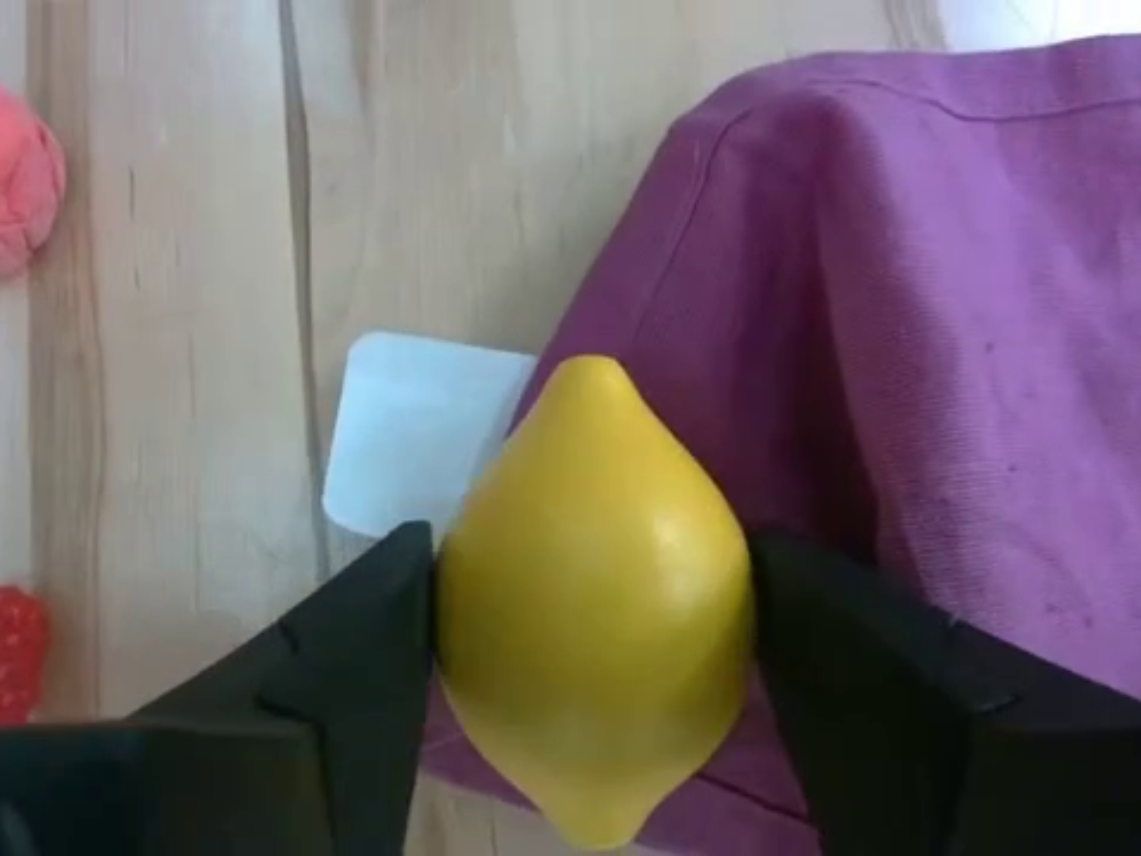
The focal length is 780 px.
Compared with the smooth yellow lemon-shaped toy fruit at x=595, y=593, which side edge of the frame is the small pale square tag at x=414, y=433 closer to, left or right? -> left
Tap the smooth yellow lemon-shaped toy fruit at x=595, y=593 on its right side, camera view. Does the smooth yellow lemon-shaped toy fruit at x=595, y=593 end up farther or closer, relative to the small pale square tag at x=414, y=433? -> closer
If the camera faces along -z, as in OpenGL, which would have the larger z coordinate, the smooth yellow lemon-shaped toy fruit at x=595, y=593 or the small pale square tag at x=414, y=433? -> the smooth yellow lemon-shaped toy fruit
